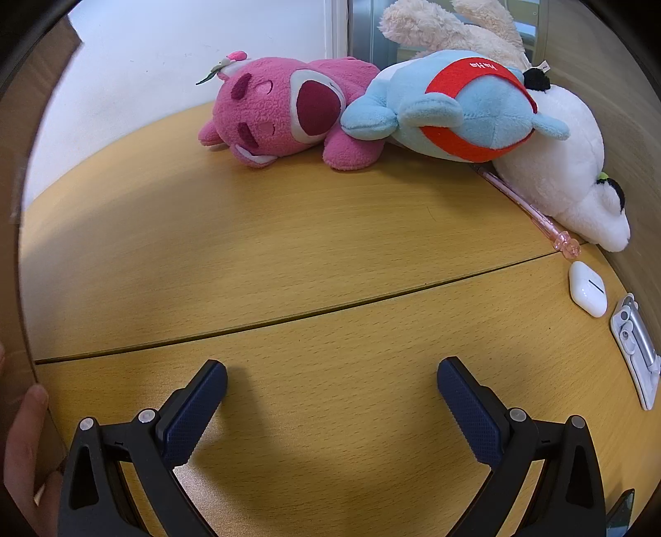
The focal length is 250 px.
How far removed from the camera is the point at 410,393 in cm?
10.2

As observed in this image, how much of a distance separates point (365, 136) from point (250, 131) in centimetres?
10.2

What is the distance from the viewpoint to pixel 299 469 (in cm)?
8.5

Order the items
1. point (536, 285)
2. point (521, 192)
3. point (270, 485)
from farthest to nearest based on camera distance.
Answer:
point (521, 192)
point (536, 285)
point (270, 485)

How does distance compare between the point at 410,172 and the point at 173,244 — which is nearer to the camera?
the point at 173,244

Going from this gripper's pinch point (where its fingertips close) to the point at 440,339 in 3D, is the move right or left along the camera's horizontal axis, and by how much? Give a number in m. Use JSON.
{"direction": "right", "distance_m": 0.053}

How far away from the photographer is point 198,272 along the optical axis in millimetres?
148

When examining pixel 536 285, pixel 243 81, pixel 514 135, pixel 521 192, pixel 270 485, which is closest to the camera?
pixel 270 485

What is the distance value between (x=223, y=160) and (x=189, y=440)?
277mm

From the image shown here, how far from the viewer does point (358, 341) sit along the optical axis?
11.8cm

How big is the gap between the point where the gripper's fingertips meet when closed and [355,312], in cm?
2.6

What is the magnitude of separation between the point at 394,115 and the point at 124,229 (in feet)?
0.850

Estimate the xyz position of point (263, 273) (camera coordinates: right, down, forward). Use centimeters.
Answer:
(-4.0, -0.8, 14.6)

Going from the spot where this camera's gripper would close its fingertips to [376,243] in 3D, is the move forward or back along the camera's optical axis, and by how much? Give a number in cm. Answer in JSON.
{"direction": "forward", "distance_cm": 3.0}

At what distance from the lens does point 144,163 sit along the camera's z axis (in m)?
0.286

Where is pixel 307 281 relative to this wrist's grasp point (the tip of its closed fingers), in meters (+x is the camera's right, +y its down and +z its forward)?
(-0.014, -0.039, 0.012)

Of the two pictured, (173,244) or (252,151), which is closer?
(173,244)

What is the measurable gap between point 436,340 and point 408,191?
0.440 feet

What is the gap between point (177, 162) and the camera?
26.5cm

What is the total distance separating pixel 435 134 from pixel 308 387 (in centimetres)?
16.1

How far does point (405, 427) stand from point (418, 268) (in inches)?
3.59

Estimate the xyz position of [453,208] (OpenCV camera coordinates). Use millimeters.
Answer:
(100, -63, 184)

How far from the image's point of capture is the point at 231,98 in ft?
0.542

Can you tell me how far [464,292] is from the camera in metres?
0.134

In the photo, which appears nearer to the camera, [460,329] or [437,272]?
[460,329]

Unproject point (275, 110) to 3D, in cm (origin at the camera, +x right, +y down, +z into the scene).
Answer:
(-4.6, -14.6, 17.1)

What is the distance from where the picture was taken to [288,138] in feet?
0.654
